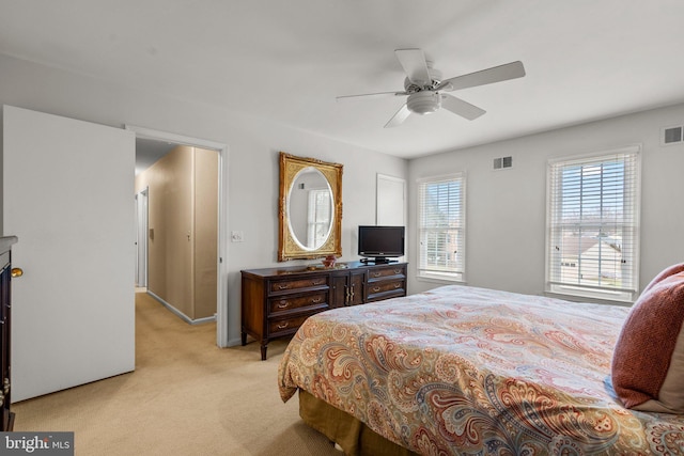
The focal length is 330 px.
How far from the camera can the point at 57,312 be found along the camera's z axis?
243 centimetres

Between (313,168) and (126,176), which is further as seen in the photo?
(313,168)

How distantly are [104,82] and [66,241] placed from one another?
134 centimetres

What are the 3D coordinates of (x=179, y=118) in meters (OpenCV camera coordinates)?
(-1.55, -1.05, 3.11)

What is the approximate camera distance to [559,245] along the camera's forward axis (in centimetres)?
392

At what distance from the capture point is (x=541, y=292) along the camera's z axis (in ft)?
13.2

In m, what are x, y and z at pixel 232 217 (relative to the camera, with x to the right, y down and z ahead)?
(-1.16, -0.11, 3.45)

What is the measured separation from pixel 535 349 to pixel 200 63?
9.30 feet

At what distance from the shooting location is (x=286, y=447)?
184 cm

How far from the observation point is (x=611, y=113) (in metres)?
3.41

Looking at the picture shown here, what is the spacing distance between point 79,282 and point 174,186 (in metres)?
2.69

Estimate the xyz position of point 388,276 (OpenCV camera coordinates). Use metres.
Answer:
(0.62, 0.64, 4.37)

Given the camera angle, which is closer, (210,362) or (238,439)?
(238,439)

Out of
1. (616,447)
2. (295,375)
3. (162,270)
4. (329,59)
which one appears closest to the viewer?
(616,447)

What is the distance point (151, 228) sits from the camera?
611 cm

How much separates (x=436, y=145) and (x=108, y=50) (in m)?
3.88

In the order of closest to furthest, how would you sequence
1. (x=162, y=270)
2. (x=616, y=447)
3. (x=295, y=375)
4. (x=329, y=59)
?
1. (x=616, y=447)
2. (x=295, y=375)
3. (x=329, y=59)
4. (x=162, y=270)

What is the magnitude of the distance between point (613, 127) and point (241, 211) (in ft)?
13.5

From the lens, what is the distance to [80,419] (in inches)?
82.4

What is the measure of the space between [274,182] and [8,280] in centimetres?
267

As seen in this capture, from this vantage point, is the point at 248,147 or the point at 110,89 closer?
the point at 110,89

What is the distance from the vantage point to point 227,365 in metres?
2.98

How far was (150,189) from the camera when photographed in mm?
6164
